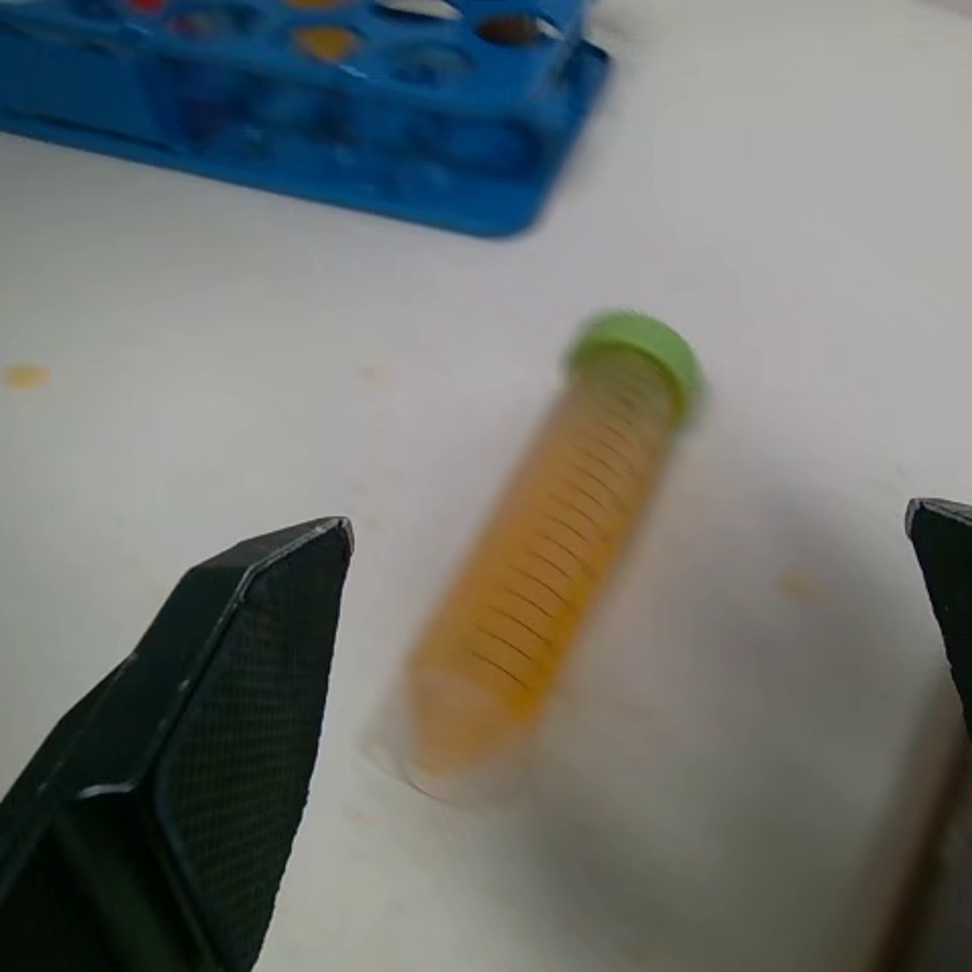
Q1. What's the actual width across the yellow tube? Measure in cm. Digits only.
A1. 3.0

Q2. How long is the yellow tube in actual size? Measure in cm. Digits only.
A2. 11.6

